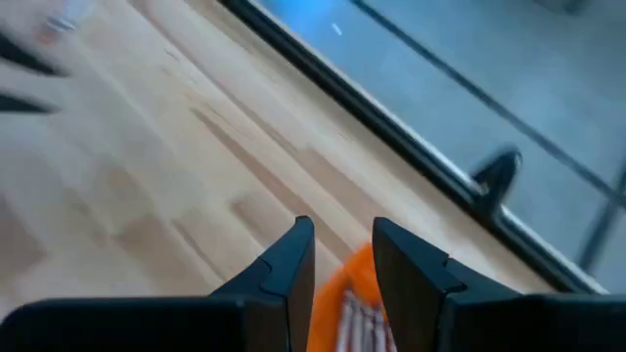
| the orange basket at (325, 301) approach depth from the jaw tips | 4.8 in |
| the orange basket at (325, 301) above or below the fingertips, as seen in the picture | below |
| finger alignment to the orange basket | left by 0.2 in, then down by 5.6 in |
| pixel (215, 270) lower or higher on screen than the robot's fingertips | lower |
